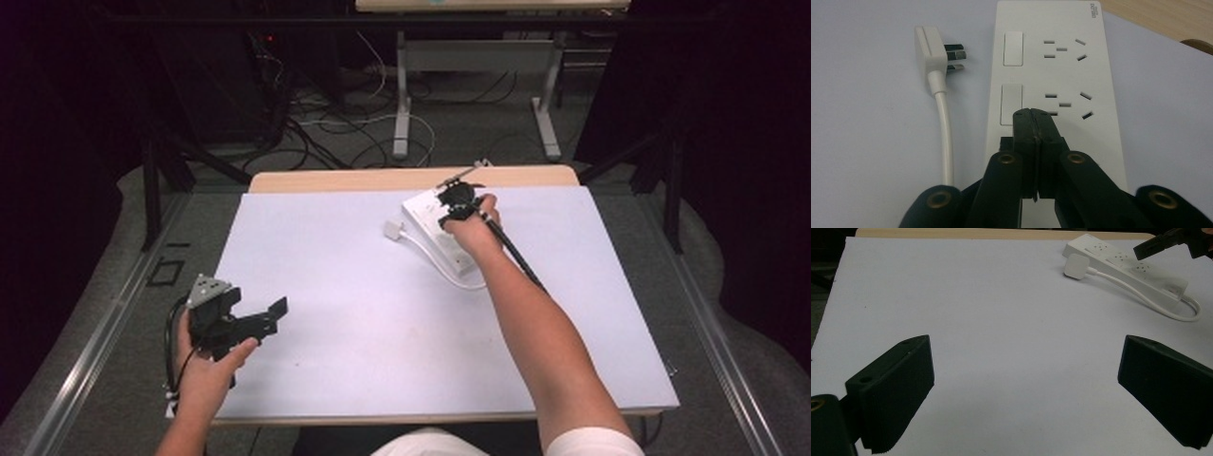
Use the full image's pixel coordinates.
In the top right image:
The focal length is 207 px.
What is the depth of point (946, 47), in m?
0.17
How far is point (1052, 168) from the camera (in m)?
0.07
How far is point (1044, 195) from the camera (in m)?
0.07
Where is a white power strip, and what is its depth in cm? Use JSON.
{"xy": [1096, 71], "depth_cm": 14.3}
